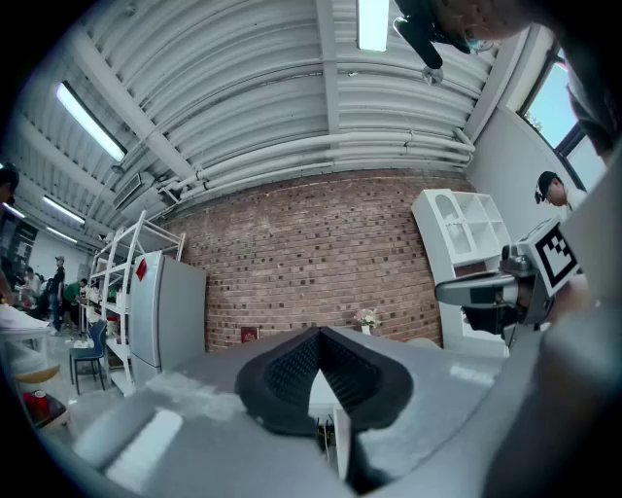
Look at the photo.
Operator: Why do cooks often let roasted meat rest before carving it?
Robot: Resting helps the meat hold on to its juices, so less runs out when it is cut.
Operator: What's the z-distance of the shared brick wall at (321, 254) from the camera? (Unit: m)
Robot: 1.25 m
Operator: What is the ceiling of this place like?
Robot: It is a pale, ridged ceiling with beams, pipes and long strip lights.
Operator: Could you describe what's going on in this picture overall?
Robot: This is a wide fisheye view of a large indoor room, with dark gripper fingers in the foreground. White shelving stands against the walls, and several people can be seen around the edges. On the right there is another gripper-like device carrying a black and white square marker.
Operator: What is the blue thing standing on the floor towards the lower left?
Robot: It is a blue chair.
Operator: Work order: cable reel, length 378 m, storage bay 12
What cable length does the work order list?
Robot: 378 m
